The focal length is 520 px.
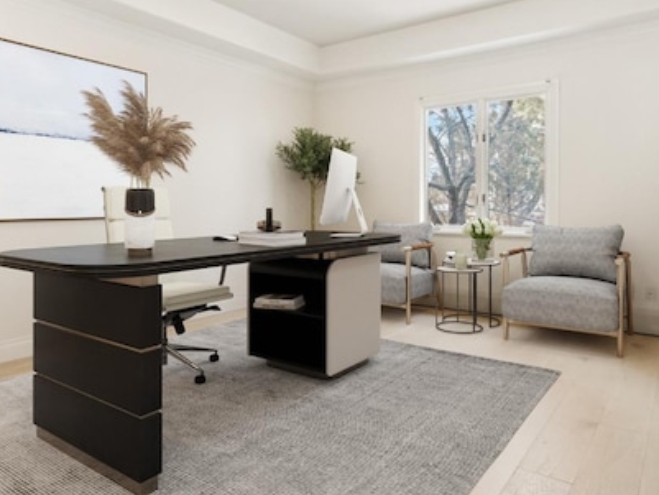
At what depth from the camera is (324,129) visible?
6.18 meters

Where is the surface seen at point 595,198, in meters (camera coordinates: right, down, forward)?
(2.31, -0.44, 4.64)

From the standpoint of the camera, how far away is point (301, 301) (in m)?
3.13

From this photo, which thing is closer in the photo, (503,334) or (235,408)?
(235,408)

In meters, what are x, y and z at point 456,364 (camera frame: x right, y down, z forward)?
(0.82, 0.75, 3.51)

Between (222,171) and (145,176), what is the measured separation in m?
2.99

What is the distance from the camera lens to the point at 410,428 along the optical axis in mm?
2513

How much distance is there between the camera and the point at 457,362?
11.6ft

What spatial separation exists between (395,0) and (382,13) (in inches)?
13.2

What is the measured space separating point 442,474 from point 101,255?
1583 mm

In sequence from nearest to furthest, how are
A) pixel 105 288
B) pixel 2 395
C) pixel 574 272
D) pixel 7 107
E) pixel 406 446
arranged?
pixel 105 288 < pixel 406 446 < pixel 2 395 < pixel 7 107 < pixel 574 272

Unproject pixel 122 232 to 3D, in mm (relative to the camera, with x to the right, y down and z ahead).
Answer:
(-1259, -93, 3070)

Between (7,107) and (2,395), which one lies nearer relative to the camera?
(2,395)

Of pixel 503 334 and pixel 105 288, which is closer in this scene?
pixel 105 288

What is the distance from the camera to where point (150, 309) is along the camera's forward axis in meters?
1.82

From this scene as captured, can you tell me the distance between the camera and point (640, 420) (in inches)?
105

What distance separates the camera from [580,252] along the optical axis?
425 centimetres

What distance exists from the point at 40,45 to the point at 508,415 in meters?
3.78

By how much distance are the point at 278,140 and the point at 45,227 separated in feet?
9.14

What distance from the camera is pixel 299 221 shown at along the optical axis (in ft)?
20.2

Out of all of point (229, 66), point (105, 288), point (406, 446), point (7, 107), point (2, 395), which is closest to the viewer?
point (105, 288)

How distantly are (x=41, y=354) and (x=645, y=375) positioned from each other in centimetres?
339

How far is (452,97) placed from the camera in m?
5.31
